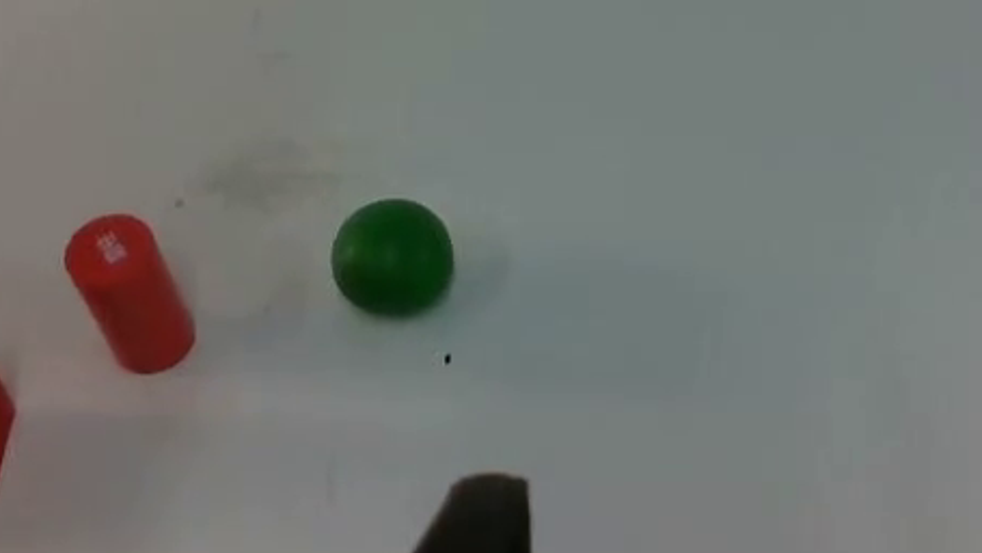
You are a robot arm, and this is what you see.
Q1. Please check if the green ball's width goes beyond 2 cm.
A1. yes

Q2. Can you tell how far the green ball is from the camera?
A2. Roughly 46.6 cm from the viewpoint.

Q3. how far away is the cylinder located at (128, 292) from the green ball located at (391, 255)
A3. ~8.8 cm

